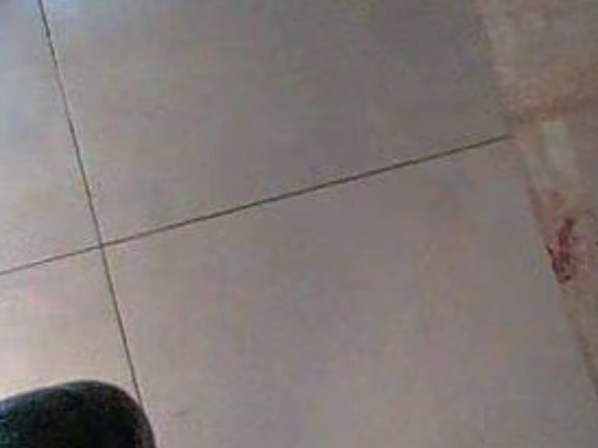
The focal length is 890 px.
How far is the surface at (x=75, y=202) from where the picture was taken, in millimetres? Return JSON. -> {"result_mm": 679}
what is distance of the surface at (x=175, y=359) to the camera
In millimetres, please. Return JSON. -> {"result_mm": 649}
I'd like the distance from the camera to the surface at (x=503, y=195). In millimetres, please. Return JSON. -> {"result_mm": 676}
